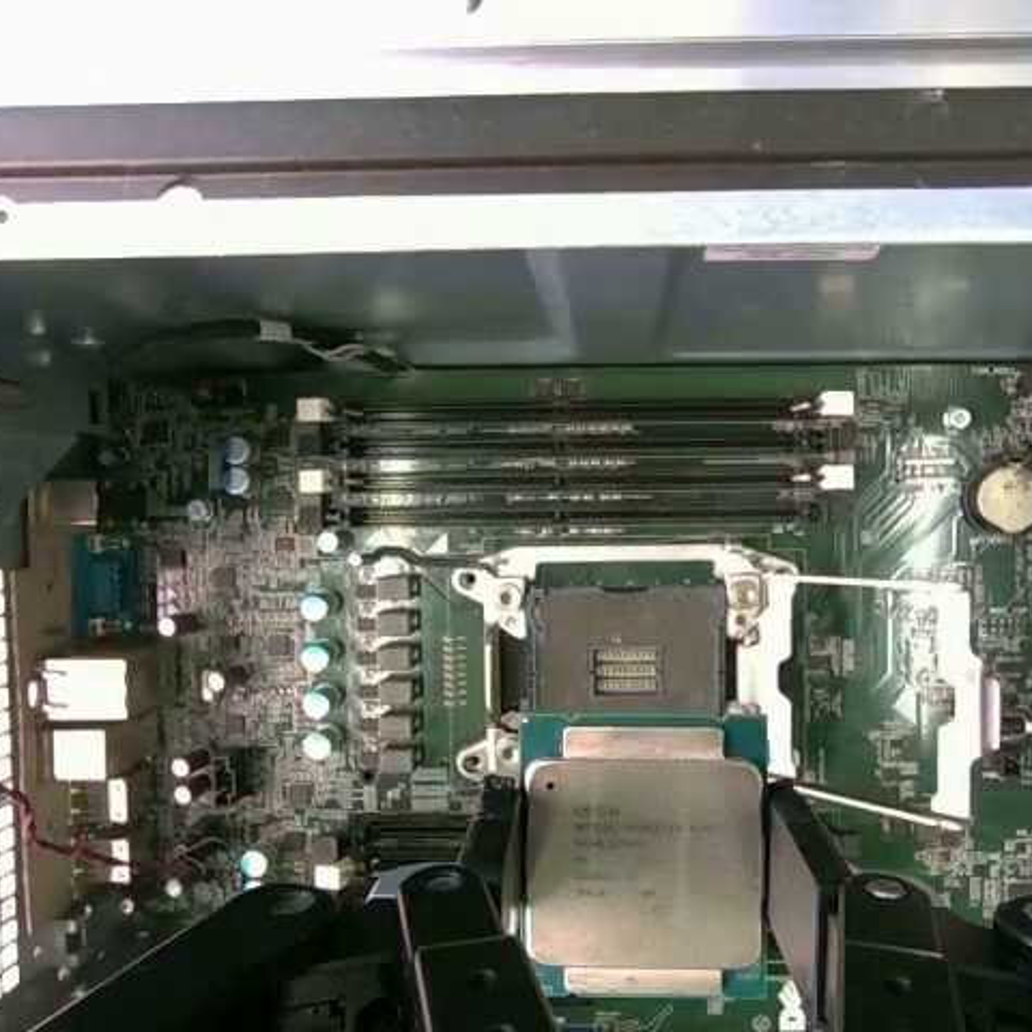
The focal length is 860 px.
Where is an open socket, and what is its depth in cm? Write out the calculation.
Location: (626, 648)
Edges: (521, 649), (732, 649)
Apparent span = 732 - 521 = 211 px
Actual span ≈ 6.3 cm
Depth = focal length × actual span / apparent span = 860 × 6.3 / 211 = 25.7 cm
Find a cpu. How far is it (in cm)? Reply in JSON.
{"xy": [641, 863], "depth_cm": 15.3}
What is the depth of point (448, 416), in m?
0.255
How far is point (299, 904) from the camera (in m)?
0.099
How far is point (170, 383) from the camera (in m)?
0.258
